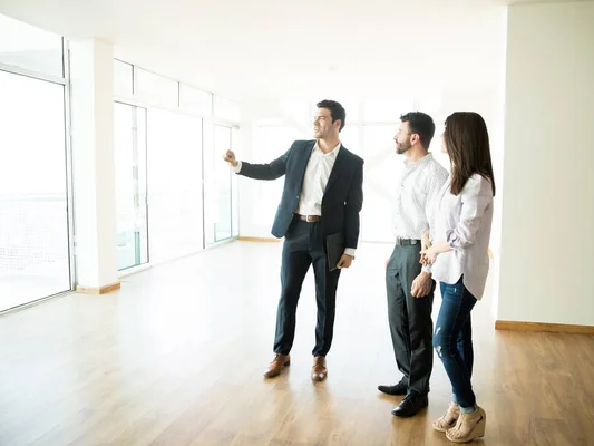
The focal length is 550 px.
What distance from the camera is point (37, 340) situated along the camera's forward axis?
4092 mm

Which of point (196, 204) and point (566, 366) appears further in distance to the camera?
point (196, 204)

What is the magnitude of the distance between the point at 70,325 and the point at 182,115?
4.50m

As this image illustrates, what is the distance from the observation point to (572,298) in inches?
173

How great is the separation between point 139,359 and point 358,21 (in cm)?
337

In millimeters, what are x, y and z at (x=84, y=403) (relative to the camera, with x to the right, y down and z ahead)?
(-1154, 976, 2963)

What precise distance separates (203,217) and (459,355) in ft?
23.0

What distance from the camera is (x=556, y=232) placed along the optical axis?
439 centimetres

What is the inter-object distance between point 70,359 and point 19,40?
3.10 m

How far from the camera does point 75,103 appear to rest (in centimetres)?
562

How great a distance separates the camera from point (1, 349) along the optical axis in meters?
3.87

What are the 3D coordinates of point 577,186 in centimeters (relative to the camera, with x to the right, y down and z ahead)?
(223, -29, 432)

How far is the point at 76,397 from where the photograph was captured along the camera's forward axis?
3.04m

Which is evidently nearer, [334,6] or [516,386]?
[516,386]

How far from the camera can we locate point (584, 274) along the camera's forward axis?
4.36m

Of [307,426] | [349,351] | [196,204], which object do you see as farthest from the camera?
[196,204]

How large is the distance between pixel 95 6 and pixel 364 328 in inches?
137

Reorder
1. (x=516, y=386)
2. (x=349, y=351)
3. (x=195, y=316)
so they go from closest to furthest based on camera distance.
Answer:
(x=516, y=386) → (x=349, y=351) → (x=195, y=316)

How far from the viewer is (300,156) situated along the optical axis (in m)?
3.34

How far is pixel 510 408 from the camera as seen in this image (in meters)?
2.93

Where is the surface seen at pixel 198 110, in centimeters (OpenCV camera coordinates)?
(-157, -180, 875)

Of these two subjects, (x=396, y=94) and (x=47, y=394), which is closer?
(x=47, y=394)

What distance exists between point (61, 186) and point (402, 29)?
3.75 meters
